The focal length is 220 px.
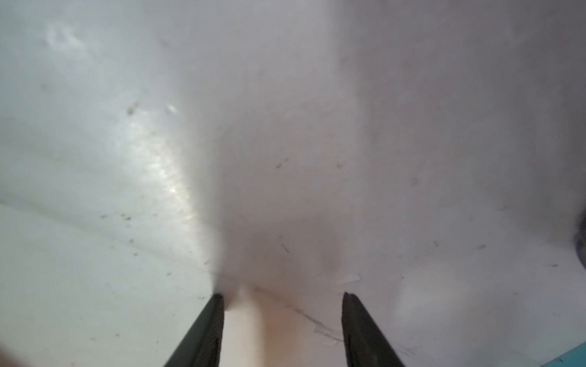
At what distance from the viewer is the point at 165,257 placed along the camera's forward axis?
7.6 cm

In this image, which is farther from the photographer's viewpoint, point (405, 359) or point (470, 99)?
point (405, 359)

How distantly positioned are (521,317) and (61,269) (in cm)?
24.1

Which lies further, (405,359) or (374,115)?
(405,359)

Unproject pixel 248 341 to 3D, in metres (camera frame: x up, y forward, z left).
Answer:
(-0.075, 0.113, 0.023)

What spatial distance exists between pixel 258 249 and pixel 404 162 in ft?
0.185

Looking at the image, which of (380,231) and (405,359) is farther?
(405,359)

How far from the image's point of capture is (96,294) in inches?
3.18

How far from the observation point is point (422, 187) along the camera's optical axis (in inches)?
3.05

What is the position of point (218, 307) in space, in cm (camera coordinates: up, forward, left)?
(-4.4, 8.5, 2.8)

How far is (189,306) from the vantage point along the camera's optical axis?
0.302 feet

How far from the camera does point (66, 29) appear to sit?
4.2 centimetres

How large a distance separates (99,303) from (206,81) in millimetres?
90

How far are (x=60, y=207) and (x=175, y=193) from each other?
3.2cm

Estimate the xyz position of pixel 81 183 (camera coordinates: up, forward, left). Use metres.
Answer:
(0.000, 0.059, 0.057)

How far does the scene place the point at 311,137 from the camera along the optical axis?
0.203 feet

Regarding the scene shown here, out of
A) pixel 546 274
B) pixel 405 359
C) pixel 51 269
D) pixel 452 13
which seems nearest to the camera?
pixel 452 13

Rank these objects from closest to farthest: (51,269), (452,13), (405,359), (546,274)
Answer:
1. (452,13)
2. (51,269)
3. (546,274)
4. (405,359)

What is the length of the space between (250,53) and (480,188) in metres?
0.088

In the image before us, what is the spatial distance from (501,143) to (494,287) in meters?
0.090

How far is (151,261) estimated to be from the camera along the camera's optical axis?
0.076 m

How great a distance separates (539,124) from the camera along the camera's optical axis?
0.072 meters

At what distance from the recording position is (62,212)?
62mm
